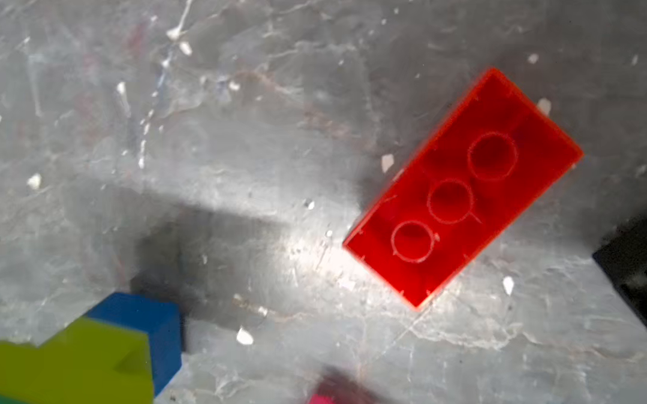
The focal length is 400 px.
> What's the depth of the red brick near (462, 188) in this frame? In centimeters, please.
About 11.5cm from the camera.
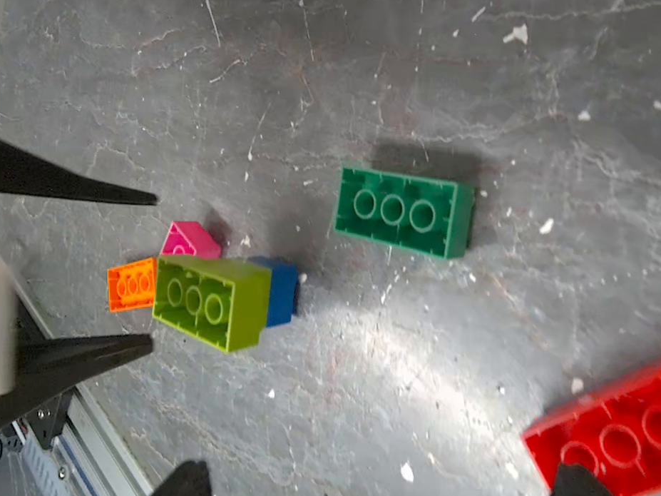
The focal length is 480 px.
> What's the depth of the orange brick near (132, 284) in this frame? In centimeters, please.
About 39.4cm from the camera.
